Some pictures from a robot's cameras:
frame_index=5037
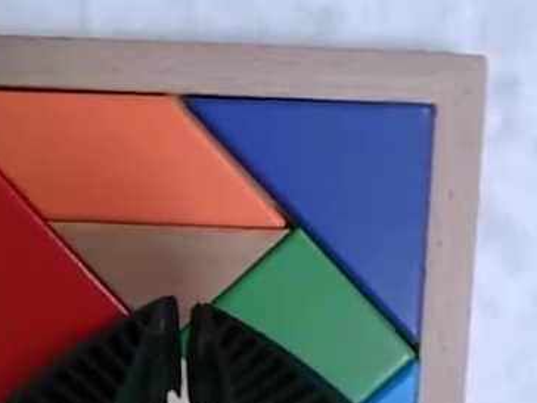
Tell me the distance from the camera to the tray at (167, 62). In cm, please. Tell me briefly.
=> Close to 12.9 centimetres.
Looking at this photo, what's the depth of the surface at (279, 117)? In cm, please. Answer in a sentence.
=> It's roughly 13.1 centimetres from the lens.
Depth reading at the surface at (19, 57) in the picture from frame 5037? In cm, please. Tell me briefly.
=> About 12.7 centimetres.
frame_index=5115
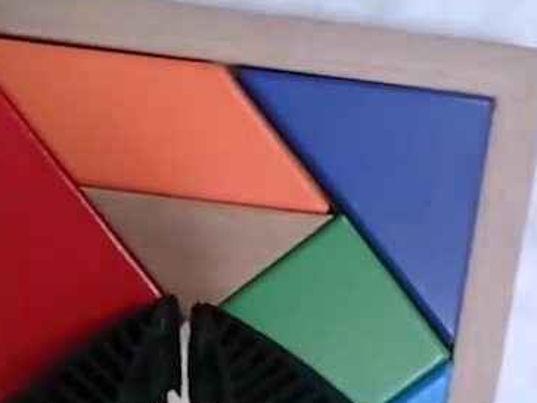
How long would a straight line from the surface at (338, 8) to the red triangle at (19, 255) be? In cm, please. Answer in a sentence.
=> That's roughly 7.7 centimetres.
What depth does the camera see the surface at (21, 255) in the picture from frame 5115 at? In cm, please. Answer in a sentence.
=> It's roughly 12.4 centimetres from the lens.
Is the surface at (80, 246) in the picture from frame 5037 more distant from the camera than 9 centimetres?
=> yes
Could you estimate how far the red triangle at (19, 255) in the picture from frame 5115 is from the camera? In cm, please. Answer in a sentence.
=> That's 12.4 centimetres.
